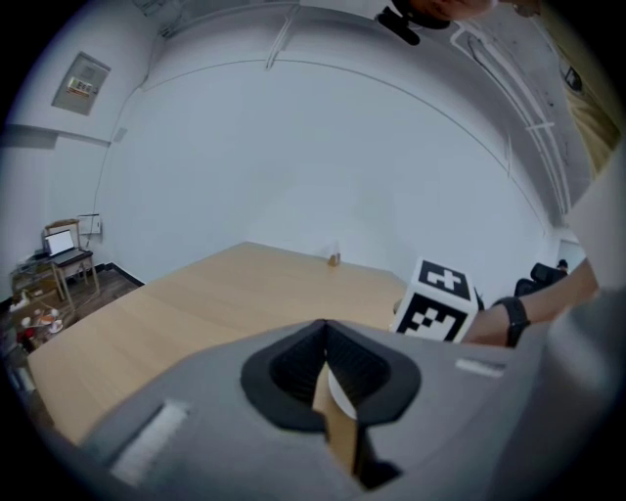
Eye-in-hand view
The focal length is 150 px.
I'd like the distance from the camera to the spot at pixel <411, 132>. No need to be exact. Use a full sentence. Answer: The spot at pixel <411, 132> has a depth from the camera of 70 centimeters.
Tell me how far into the scene the spot at pixel <232, 216> sits, measured from the camera. No need to be exact. Use a full sentence. Answer: Seen from the camera, the spot at pixel <232, 216> lies at a depth of 78 centimeters.
Which object has the greater depth, the spot at pixel <338, 127> or the spot at pixel <262, 321>? Use a full sentence. Answer: When the spot at pixel <338, 127> and the spot at pixel <262, 321> are compared by camera distance, the farther is the spot at pixel <338, 127>.
In this photo, does the spot at pixel <390, 296> lie less than 120 centimeters from the point the shot was taken from? (yes/no) Answer: Yes
Give the depth of the spot at pixel <284, 247> relative to the camera. No need to be exact. Use a full sentence. Answer: The range from the camera to the spot at pixel <284, 247> is 84 centimeters.
